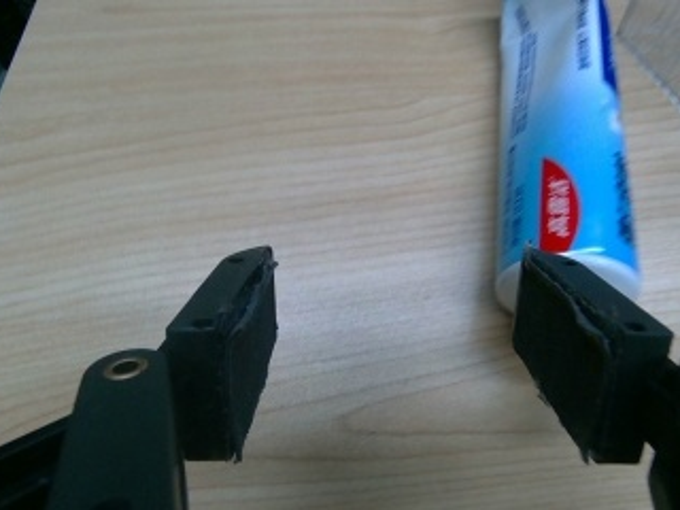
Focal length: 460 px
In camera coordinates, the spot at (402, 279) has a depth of 156 millimetres.
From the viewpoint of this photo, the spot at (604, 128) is 137 millimetres away.
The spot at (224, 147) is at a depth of 190 millimetres.
